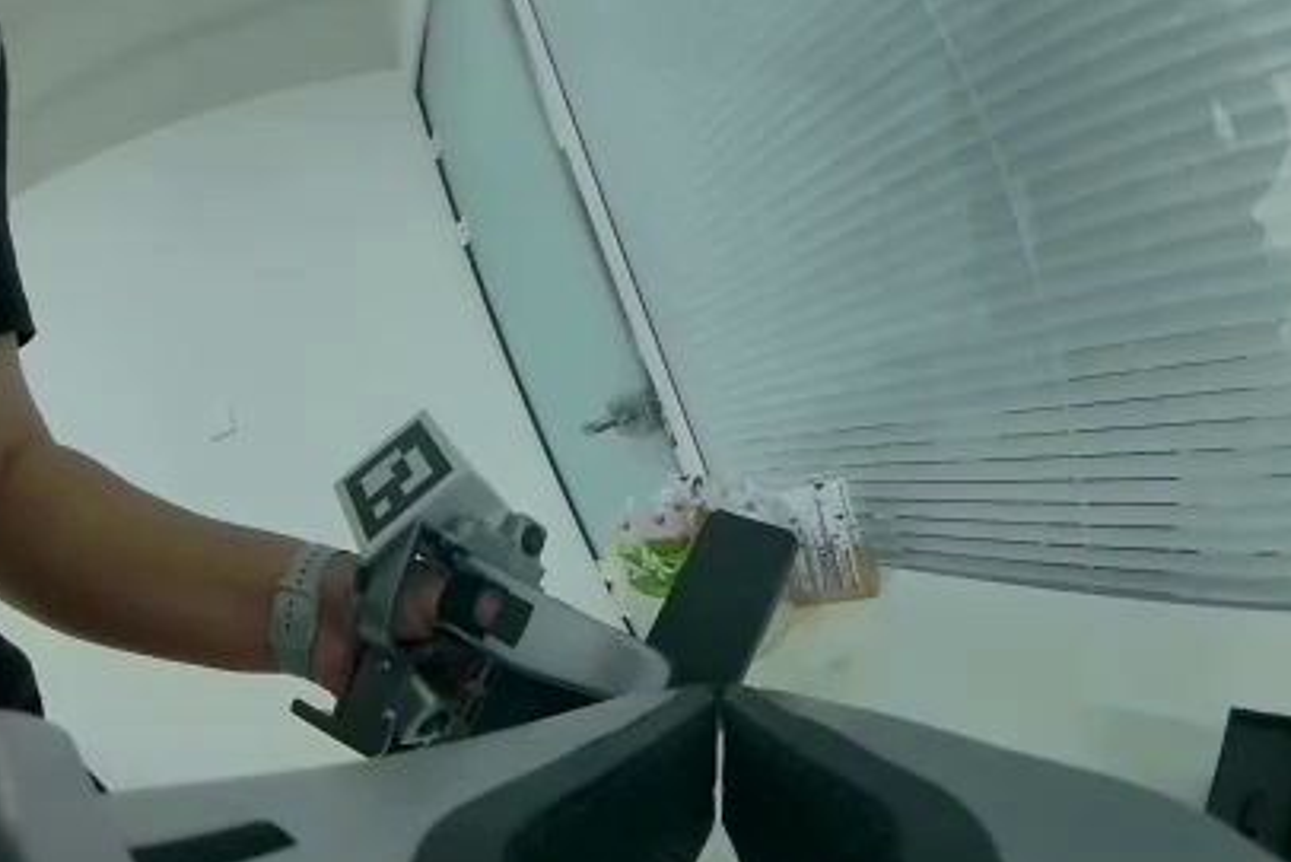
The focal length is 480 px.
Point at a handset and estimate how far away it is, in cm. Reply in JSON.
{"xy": [723, 583], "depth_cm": 20.2}
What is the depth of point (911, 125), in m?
0.345
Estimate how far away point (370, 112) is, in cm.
123.8
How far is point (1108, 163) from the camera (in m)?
0.250
